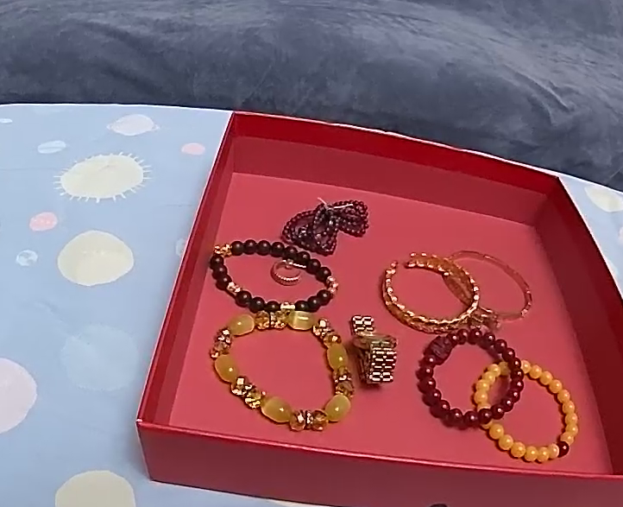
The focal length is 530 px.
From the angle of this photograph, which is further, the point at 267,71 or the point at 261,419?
the point at 267,71

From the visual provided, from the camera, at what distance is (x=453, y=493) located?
0.189 meters

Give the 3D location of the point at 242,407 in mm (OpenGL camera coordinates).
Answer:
(-31, -70, -233)

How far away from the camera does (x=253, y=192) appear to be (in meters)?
0.360

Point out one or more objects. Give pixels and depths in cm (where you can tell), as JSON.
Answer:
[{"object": "dark bead bracelet", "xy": [273, 277]}, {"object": "yellow bead bracelet", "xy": [281, 379]}, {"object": "dark red bracelet", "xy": [467, 375]}, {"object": "orange bracelet", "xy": [529, 411]}, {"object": "gold ring", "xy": [374, 359]}, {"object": "shallow red box", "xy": [380, 478], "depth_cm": 18.2}]

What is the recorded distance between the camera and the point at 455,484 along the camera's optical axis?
18.4cm

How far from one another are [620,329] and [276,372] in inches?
7.74

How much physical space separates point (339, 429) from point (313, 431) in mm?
12

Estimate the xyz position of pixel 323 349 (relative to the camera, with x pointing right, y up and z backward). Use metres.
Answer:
(0.006, -0.048, -0.267)

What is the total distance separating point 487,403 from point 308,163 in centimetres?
20.1

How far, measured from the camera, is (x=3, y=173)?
0.355m

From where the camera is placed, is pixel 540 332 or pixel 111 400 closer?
pixel 111 400

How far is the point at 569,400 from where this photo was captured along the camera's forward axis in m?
0.263

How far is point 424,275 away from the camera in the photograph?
326 millimetres

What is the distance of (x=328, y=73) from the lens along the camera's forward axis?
2.694ft

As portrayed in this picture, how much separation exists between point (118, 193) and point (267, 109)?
524 millimetres

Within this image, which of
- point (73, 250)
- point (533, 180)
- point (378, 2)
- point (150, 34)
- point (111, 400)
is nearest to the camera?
point (111, 400)

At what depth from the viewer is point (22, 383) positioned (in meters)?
0.222
